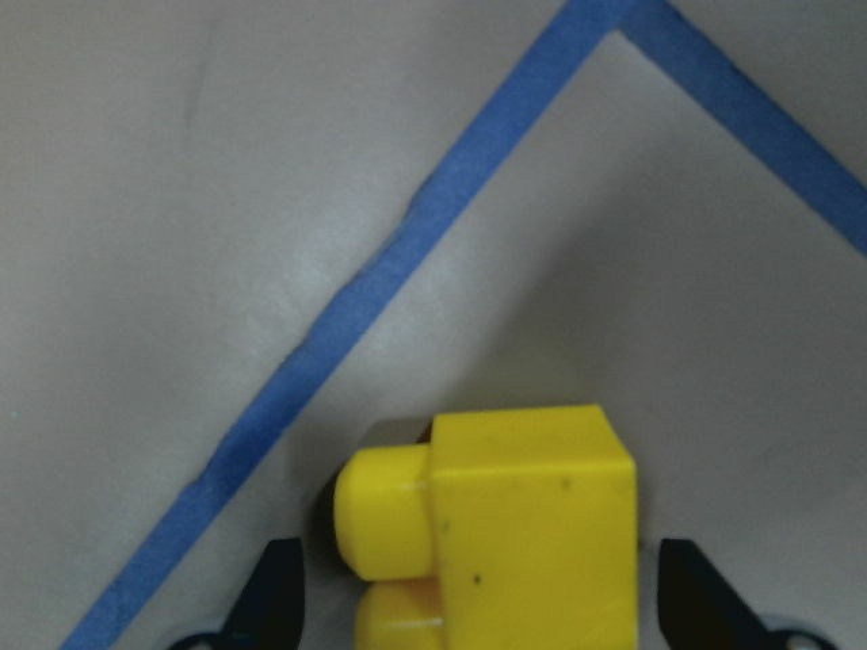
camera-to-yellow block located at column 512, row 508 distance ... 11.4 centimeters
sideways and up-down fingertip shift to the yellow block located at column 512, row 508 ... right: 0.2 centimeters / up: 3.0 centimeters
